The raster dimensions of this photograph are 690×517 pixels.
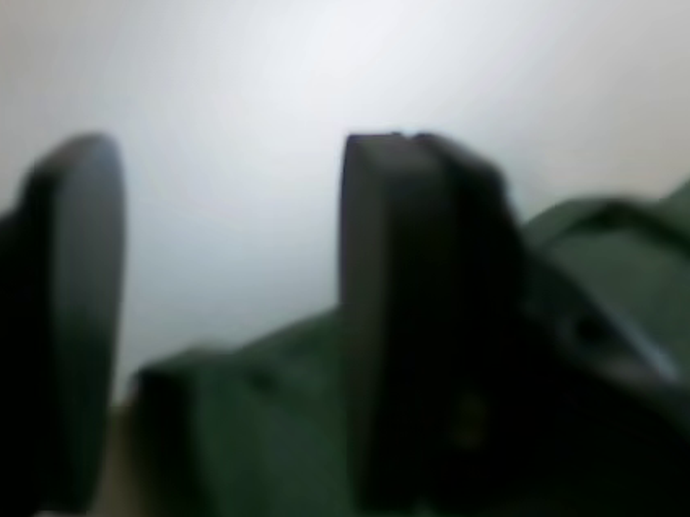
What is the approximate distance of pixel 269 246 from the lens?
0.880 ft

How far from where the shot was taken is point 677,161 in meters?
0.489

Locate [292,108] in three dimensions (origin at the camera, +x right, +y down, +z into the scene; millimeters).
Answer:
(-19, -51, 303)

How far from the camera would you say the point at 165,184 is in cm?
25.1

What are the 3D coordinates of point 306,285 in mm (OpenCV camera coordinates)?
(-12, 8, 271)

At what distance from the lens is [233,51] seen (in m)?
0.296

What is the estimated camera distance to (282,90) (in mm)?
304

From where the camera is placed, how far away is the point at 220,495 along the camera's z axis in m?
0.218

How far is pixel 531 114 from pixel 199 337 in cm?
23.1

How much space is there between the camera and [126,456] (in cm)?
20.9

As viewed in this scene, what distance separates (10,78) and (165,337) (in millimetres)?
82

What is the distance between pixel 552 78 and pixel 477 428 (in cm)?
36.8

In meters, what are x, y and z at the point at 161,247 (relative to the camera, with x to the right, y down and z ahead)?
(-0.051, -0.003, 0.241)

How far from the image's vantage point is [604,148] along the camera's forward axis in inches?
17.38

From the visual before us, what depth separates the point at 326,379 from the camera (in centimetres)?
25.9

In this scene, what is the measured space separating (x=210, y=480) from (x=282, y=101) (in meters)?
0.137
